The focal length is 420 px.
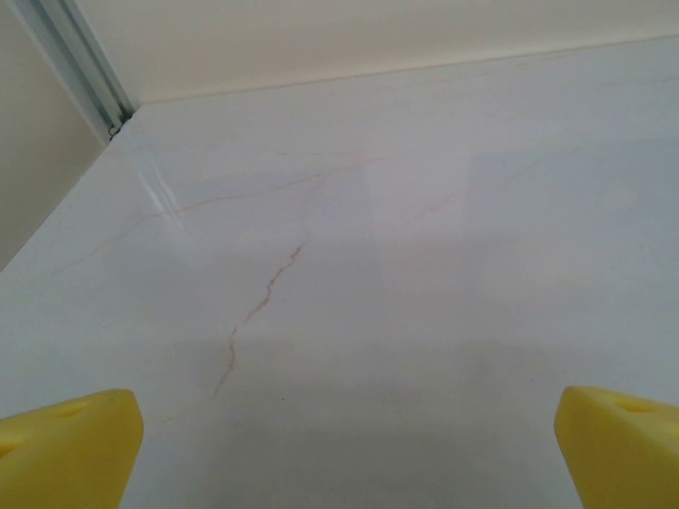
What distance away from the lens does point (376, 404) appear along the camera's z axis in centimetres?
17.4

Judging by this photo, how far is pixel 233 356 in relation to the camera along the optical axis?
0.20 metres

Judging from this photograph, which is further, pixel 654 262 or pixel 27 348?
pixel 27 348

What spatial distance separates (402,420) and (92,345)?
168mm

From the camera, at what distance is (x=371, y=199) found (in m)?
0.27

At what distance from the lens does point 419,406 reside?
0.557ft

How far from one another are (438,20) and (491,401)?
34.5 cm

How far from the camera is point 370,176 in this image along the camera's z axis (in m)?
0.28

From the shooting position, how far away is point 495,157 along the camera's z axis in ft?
0.91

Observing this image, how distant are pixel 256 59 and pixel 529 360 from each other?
37.8 cm

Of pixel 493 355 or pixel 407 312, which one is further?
pixel 407 312

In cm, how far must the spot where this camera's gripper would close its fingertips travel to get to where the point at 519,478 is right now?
9.3

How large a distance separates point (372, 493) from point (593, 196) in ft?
0.65

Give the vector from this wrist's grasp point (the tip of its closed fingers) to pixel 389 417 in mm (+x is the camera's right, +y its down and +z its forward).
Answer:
(19, 32, 76)

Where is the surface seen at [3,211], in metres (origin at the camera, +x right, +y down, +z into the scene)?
(-0.273, -0.034, 0.335)

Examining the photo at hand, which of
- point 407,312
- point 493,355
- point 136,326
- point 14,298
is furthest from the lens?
point 14,298

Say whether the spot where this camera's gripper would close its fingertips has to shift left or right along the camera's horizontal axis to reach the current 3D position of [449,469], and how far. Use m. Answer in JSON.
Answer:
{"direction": "right", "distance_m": 0.039}

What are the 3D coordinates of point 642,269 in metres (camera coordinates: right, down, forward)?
(0.144, 0.008, 0.197)

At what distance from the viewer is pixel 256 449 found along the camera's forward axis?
169 millimetres

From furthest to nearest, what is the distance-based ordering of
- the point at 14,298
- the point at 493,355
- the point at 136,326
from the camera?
1. the point at 14,298
2. the point at 136,326
3. the point at 493,355

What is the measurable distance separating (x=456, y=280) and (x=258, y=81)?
1.069 ft

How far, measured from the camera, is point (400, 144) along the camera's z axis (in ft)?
1.01

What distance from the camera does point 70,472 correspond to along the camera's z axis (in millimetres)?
72

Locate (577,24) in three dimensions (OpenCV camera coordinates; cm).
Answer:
(21.3, -20.5, 37.0)

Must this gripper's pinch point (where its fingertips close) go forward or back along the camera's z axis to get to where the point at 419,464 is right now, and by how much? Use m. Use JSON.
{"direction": "forward", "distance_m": 0.061}

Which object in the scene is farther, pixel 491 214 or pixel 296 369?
pixel 491 214
